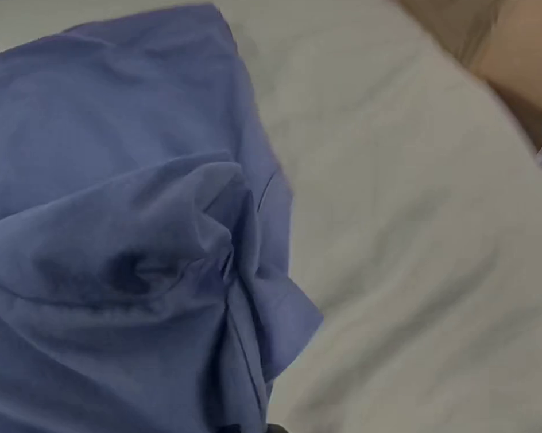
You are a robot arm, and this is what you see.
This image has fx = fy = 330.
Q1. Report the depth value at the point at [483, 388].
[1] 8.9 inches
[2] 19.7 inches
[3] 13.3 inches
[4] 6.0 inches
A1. [4] 6.0 inches

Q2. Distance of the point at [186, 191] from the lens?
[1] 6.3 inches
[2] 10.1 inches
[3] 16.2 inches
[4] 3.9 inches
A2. [1] 6.3 inches

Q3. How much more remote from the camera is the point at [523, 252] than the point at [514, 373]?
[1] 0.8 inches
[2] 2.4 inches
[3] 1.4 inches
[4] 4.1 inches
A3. [2] 2.4 inches

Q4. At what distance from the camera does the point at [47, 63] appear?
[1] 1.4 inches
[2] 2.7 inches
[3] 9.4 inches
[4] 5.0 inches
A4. [3] 9.4 inches

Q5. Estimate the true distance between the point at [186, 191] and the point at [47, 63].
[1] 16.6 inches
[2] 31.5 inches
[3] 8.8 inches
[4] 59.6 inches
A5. [3] 8.8 inches

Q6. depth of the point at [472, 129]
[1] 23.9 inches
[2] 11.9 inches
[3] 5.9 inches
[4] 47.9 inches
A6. [2] 11.9 inches

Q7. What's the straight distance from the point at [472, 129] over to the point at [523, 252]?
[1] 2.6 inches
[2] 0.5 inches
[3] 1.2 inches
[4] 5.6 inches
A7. [4] 5.6 inches

